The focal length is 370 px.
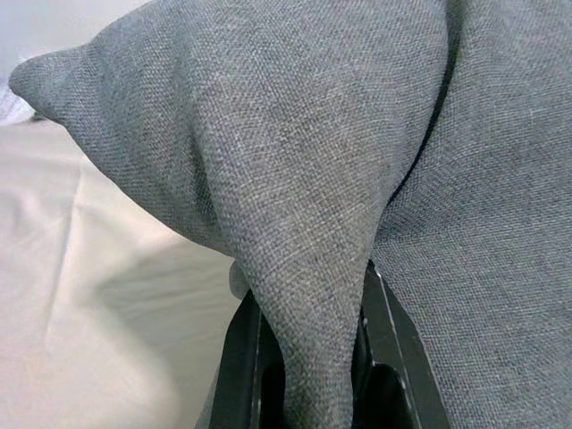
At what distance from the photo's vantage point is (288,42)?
79 millimetres

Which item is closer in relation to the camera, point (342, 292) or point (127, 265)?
point (342, 292)

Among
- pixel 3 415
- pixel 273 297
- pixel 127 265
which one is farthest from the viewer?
pixel 127 265

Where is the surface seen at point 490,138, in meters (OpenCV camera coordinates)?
(0.056, -0.021, 0.101)

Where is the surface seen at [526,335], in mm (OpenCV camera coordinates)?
(60, 31, 92)

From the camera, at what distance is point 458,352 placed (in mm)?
88

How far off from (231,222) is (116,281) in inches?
12.20

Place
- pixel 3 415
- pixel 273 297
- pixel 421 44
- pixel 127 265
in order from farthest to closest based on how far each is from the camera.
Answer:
pixel 127 265 → pixel 3 415 → pixel 421 44 → pixel 273 297

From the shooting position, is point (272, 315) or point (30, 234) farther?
point (30, 234)

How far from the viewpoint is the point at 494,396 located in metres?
0.084

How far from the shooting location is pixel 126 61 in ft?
0.310

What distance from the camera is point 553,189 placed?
10.8cm

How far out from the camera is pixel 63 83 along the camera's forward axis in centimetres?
10.4

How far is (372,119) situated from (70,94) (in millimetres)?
85

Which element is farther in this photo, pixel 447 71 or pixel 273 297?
pixel 447 71

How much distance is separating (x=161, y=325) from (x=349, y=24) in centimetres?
27.5

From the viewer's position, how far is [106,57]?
10.0cm

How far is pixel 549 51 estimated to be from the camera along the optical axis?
0.350 ft

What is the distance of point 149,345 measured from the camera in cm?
28.3

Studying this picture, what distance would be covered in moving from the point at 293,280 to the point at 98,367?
28.3cm

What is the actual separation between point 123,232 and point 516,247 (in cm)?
35.7

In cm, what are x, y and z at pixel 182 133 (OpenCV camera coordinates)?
(-2.4, -1.8, 8.1)

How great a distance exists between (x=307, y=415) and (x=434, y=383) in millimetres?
22
